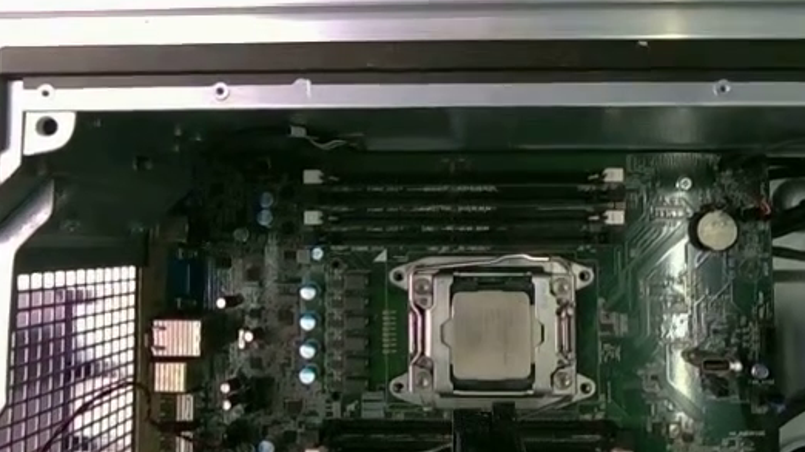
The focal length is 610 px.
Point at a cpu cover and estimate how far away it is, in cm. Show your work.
Location: (410, 337)
Edge pixels: (408, 332), (576, 330)
Size in pixels = √((576 − 408)² + (332 − 330)²) = 168 px
Physical size ≈ 8.3 cm
Depth = focal length × physical size ÷ size in pixels = 610 × 8.3 ÷ 168 = 30.1 cm
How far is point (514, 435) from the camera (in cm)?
13.8
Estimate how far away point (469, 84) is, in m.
0.17
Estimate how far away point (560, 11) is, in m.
0.34
